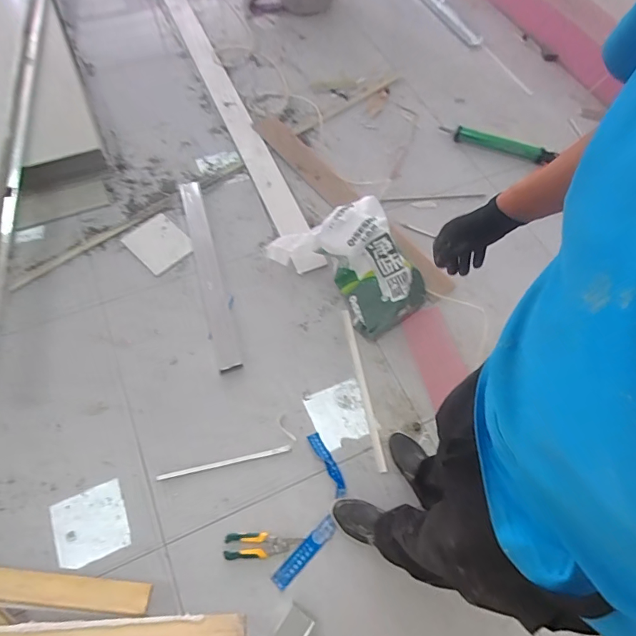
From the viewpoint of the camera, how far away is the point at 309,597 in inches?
38.00

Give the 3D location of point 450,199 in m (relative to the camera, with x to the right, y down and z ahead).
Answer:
(0.428, -0.384, 1.396)

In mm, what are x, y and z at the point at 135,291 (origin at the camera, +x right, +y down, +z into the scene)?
(-502, -74, 1190)

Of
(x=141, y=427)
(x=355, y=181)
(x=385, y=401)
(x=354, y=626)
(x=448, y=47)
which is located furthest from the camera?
(x=448, y=47)

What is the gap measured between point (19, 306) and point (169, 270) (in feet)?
1.231

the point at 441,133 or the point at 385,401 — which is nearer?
the point at 385,401

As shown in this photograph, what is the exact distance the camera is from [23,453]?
1003 mm

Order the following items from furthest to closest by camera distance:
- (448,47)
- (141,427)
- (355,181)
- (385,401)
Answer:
(448,47), (355,181), (385,401), (141,427)

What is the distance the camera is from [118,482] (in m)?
1.030

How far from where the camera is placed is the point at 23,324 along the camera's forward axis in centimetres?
109.0

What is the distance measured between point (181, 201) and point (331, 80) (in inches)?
25.08

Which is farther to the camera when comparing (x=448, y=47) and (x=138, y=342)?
(x=448, y=47)

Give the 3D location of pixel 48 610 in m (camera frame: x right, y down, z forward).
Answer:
(-0.524, 0.570, 0.843)

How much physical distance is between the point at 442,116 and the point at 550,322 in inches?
54.72

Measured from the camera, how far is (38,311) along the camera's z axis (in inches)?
43.65

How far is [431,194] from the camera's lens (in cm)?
139.1

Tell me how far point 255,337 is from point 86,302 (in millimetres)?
454

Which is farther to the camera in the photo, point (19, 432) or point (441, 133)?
point (441, 133)

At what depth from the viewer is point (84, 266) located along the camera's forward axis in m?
1.176

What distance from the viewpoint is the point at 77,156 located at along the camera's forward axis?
112.5 centimetres

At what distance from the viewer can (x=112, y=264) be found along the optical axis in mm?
1195

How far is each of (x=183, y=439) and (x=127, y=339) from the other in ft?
1.014

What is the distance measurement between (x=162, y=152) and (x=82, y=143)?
0.676 ft
